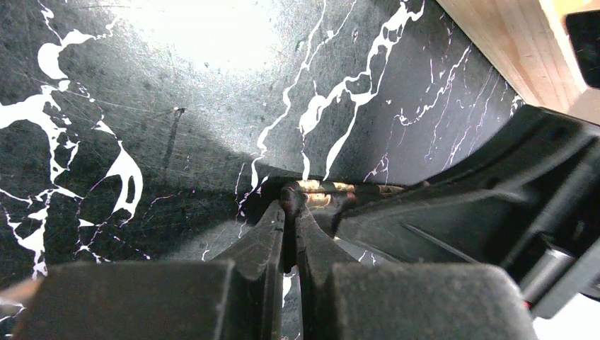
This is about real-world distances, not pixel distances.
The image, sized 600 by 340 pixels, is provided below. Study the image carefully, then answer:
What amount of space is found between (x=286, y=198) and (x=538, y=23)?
0.525 feet

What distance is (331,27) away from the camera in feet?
0.46

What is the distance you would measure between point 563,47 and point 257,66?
0.18 metres

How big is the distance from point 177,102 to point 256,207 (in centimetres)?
6.3

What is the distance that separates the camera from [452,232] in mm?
155

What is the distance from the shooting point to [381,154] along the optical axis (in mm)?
196

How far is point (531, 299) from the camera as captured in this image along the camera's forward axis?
13.9 cm

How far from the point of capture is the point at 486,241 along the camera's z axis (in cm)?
15.2

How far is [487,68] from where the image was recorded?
0.23 meters

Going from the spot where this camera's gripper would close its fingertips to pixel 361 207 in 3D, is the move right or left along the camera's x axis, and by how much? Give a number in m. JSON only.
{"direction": "right", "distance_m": 0.041}

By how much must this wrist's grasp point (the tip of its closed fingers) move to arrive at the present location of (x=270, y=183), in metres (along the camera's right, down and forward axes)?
(-0.010, -0.013, 0.004)

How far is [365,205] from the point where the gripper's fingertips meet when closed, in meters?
0.05

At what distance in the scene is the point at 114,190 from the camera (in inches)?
4.44

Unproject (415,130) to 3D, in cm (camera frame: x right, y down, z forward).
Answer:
(8.3, -2.9, 20.9)

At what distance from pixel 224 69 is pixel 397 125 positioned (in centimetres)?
12.0

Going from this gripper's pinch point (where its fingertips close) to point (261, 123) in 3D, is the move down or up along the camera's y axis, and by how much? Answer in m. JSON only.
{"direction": "up", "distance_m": 0.040}

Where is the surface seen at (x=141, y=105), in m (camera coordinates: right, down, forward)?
(-0.054, -0.024, 0.108)

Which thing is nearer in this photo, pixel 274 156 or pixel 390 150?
pixel 274 156

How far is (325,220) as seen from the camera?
0.17 meters

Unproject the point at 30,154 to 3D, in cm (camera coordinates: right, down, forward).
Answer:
(-8.3, -0.6, 9.5)

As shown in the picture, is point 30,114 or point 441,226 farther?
point 441,226

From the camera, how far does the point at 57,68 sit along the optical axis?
3.60 inches

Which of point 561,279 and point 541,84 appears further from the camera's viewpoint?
point 541,84

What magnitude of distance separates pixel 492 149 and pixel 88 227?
0.19 metres

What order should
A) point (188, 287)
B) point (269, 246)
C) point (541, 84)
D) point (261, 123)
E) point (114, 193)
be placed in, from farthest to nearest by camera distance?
point (541, 84) > point (261, 123) > point (114, 193) > point (269, 246) > point (188, 287)

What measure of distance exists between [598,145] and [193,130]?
0.526 ft

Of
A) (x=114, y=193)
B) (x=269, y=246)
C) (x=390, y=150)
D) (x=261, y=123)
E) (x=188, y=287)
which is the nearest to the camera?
(x=188, y=287)
